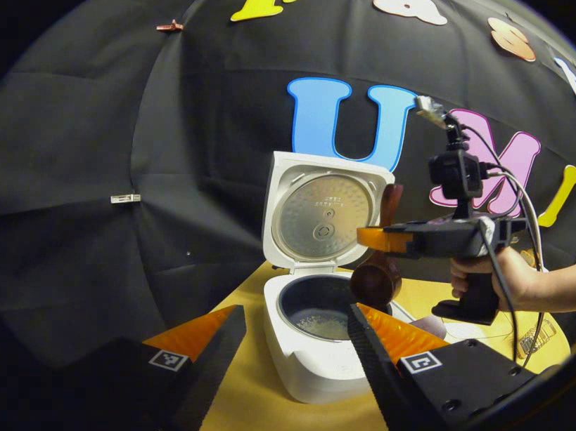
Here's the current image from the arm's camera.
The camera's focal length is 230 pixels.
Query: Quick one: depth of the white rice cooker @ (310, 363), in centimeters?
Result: Roughly 18.6 centimeters from the viewpoint.
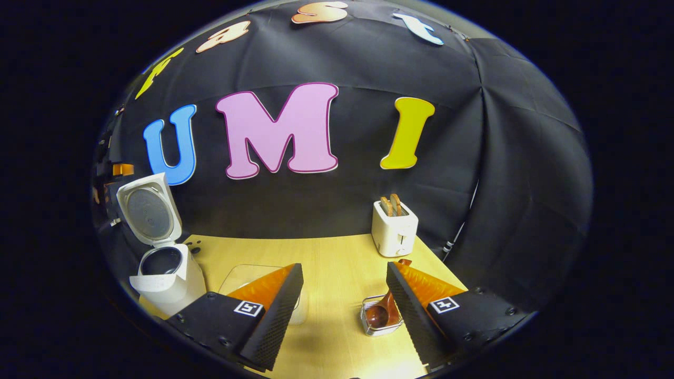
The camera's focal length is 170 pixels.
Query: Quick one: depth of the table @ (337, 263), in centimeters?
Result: Roughly 53.7 centimeters from the viewpoint.
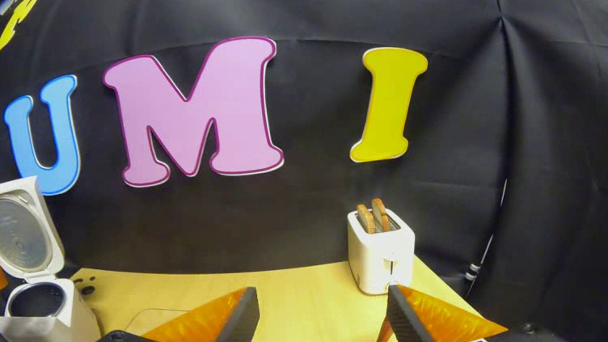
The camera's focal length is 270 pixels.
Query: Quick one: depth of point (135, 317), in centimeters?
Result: Roughly 43.3 centimeters from the viewpoint.
